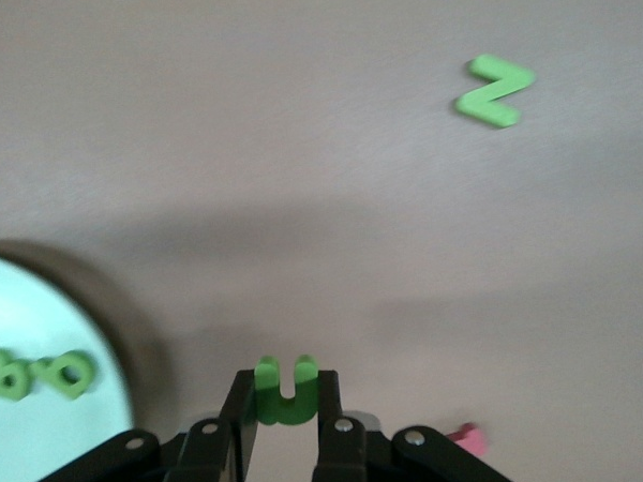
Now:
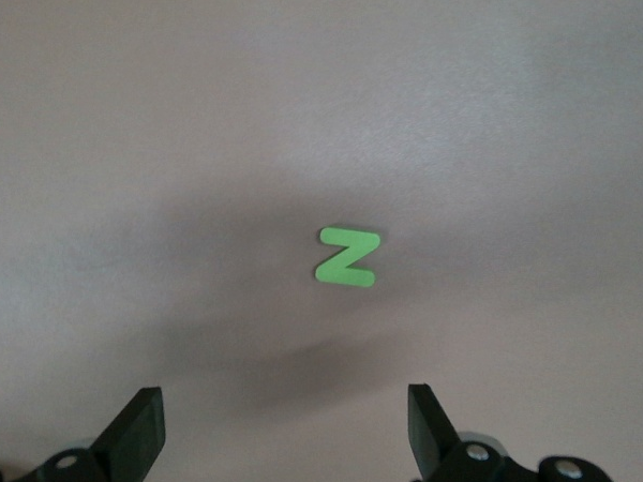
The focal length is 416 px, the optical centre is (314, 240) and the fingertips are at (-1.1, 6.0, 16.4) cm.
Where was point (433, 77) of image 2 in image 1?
out of view
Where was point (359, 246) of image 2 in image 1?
[511, 80]
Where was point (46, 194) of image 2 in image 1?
out of view
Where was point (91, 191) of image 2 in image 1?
out of view
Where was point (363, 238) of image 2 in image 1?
[519, 72]
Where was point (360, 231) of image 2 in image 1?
[518, 65]
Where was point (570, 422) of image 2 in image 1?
out of view
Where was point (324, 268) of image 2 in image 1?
[467, 98]
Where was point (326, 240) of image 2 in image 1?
[479, 68]
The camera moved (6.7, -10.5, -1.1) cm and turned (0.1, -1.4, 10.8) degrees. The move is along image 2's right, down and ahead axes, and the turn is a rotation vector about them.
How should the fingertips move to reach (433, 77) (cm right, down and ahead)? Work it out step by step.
Match in image 1: out of view, so can't triangulate
Estimated depth ≈ 21.4 cm
Right of the camera = (x - centre x) · depth / focal length = (433 - 314) · 21.4 / 416 = 6.1 cm
Down from the camera = (y - centre y) · depth / focal length = (77 - 240) · 21.4 / 416 = -8.4 cm
Offset = (right, down, depth) - fingertips = (6.1, -8.4, 21.4) - (-1.1, 6.0, 16.4) = (7.2, -14.4, 5.0) cm
Between the fingers? no
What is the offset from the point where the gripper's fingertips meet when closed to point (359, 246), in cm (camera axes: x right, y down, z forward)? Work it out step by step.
Match in image 1: (511, 80)
Lens distortion: small
Without the rotation = (511, 80) rotated by (-0.1, 1.4, -10.8) degrees = (489, 44)
Shift in y = 44 - 246 = -202 px
Pixels from centre = 44 - 240 = -196 px
Depth = (focal length · move down - pixels from centre · move ahead) / shift = (416 · (-10.5) - (-196) · (-1.1)) / (-202) = (-4368 - 215.6) / (-202) = -4583.6 / (-202) = 22.7 cm
Right of the camera = (x - centre x) · depth / focal length = (359 - 314) · 22.7 / 416 = 2.5 cm
Down from the camera = (y - centre y) · depth / focal length = (246 - 240) · 22.7 / 416 = 0.3 cm
Offset = (right, down, depth) - fingertips = (2.5, 0.3, 22.7) - (-1.1, 6.0, 16.4) = (3.6, -5.7, 6.3) cm
Between the fingers? no
